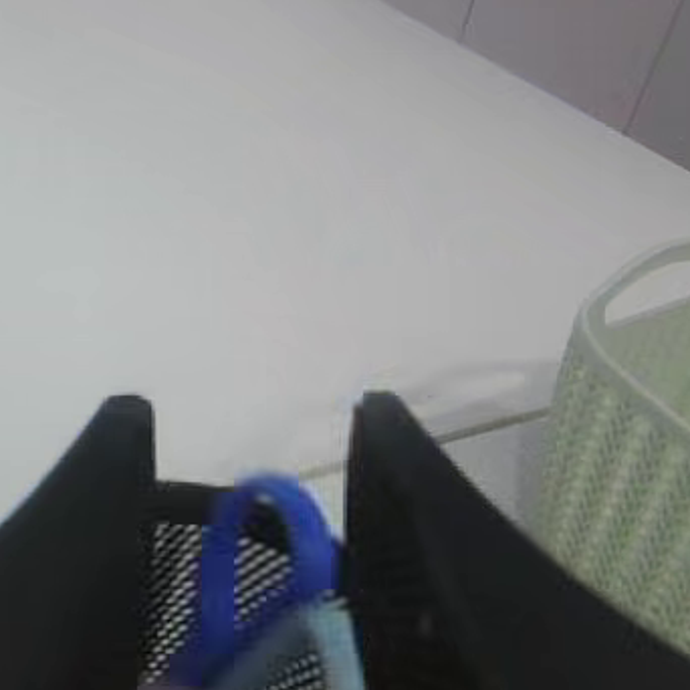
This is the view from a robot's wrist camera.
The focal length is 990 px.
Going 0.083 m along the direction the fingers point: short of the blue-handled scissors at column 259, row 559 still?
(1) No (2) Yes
(1)
